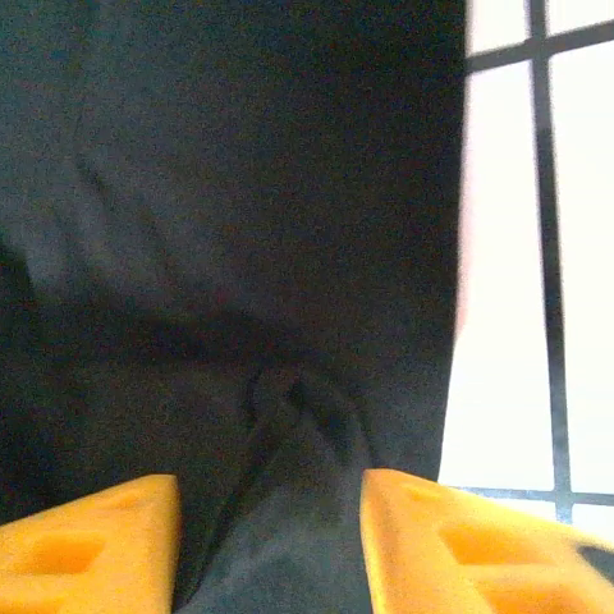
Input: Compute the depth of the black cloth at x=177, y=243 in camera coordinates.
(A) 13.0 cm
(B) 3.3 cm
(C) 6.6 cm
(D) 1.7 cm
Output: A
Input: In the tool frame, what's the up-or-down component of the offset to the black cloth from the tool axis?
(A) up: 3.0 cm
(B) down: 3.0 cm
Output: A
Input: To get my fingers lined up with the black cloth, which way and how far do I move sideways?
(A) left: 2.3 cm
(B) right: 2.3 cm
Output: A
